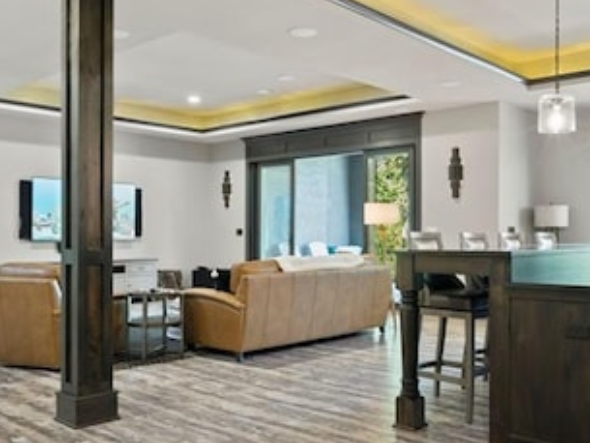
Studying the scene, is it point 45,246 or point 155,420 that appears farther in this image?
point 45,246

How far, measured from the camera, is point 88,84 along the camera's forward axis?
3838 millimetres

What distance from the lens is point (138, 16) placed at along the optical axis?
16.0 ft

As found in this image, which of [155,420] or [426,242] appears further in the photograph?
[426,242]

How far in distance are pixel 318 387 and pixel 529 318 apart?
1925 millimetres

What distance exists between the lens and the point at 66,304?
151 inches

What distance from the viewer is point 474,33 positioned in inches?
242

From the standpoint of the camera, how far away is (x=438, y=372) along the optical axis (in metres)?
4.06

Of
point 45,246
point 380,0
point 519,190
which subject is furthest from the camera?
point 45,246

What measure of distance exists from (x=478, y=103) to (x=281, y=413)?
5259mm

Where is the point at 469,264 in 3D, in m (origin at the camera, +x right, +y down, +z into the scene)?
(0.92, 0.23, 3.30)

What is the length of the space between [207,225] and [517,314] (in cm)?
899

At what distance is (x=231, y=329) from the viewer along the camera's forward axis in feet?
18.0

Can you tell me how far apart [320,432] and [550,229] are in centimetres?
558

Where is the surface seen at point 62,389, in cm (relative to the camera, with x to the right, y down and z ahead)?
(-134, 99, 384)

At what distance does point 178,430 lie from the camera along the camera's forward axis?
3.62 m

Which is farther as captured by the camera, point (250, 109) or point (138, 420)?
point (250, 109)

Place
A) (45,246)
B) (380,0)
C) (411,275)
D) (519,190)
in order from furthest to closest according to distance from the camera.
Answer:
1. (45,246)
2. (519,190)
3. (380,0)
4. (411,275)

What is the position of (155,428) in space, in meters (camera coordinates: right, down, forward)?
(-0.78, 1.17, 3.67)

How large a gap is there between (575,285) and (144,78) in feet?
21.6

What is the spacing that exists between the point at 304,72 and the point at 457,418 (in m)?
5.19

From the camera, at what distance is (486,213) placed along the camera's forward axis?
7.73 meters

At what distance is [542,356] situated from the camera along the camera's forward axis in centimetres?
296
